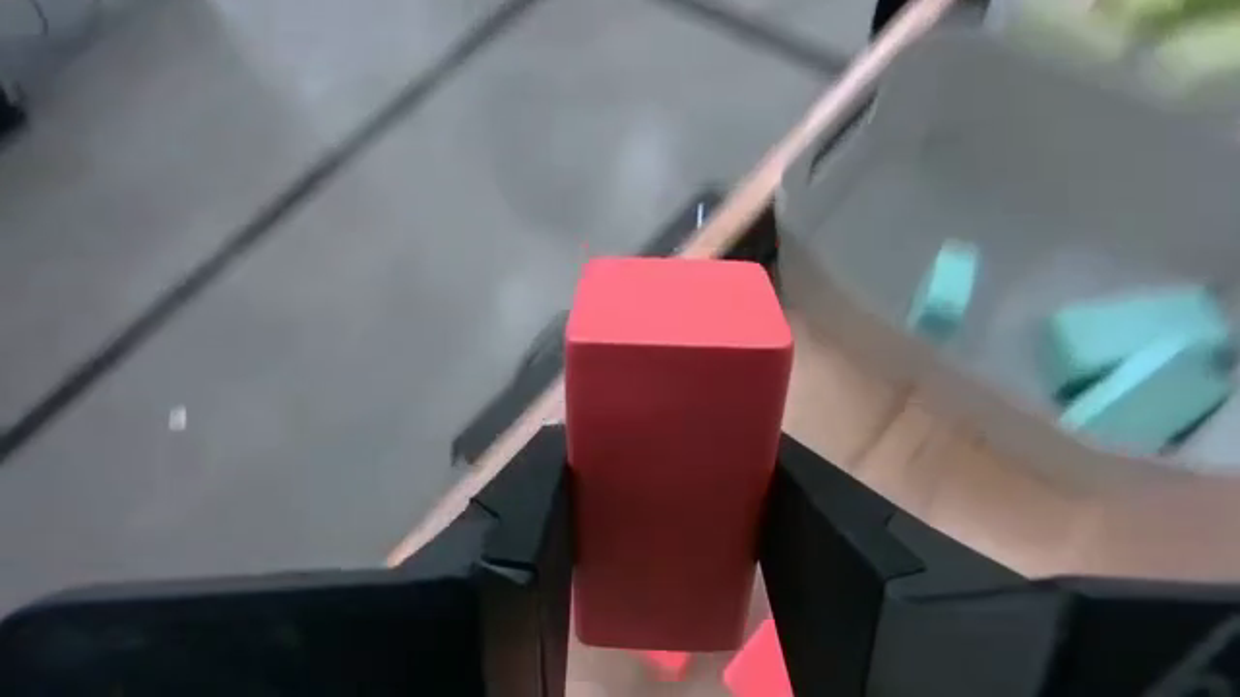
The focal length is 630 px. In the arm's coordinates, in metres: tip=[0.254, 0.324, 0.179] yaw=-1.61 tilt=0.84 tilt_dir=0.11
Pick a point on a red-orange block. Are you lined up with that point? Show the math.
Red-orange block: at (679, 366)
Where the gripper would land, going straight down: (682, 463)
Gap right in the image ≈ 0.003 m
Gap up in the image ≈ 0.002 m
Image right, in the arm's axes = (cos(yaw), sin(yaw)) = (cos(-1.61), sin(-1.61)) = (-0.039, -0.999)
Image up, in the arm's axes = (-sin(yaw), cos(yaw)) = (0.999, -0.039)
Move = gap right · image right + gap up · image up = 0.003 · (-0.039, -0.999) + 0.002 · (0.999, -0.039) = (0.002, -0.003) m
Target = tip + move = (0.254, 0.324) + (0.002, -0.003) = (0.256, 0.321) m
Distance to move = √(0.002² + (-0.003)²) = 0.004 m
Lined up (within 0.02 m)? 0.004 < 0.02, so yes
